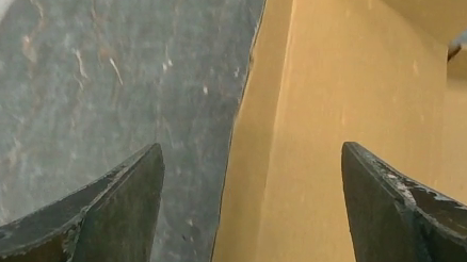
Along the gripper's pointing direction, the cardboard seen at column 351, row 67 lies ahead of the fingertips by 0.10 meters.
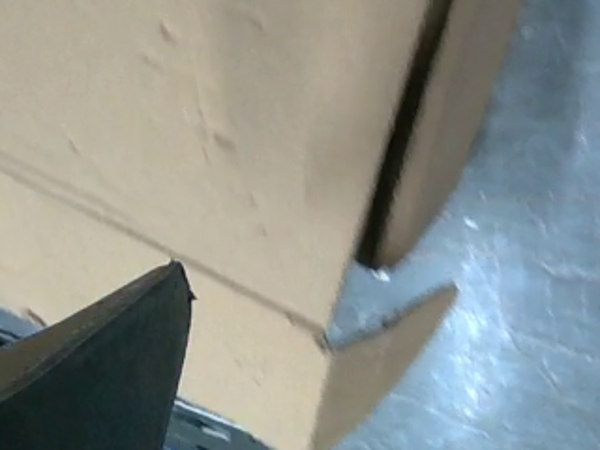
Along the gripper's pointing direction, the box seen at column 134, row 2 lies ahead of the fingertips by 0.05 meters.
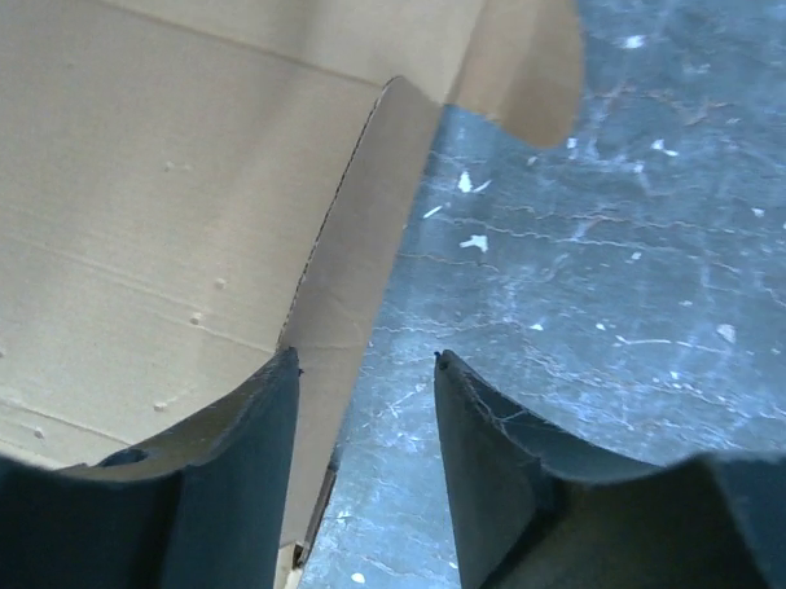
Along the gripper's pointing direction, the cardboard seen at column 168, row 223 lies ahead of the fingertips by 0.07 meters.
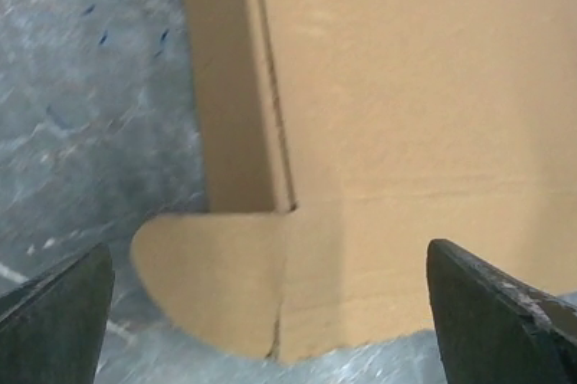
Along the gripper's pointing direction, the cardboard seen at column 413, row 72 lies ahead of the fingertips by 0.11 meters.
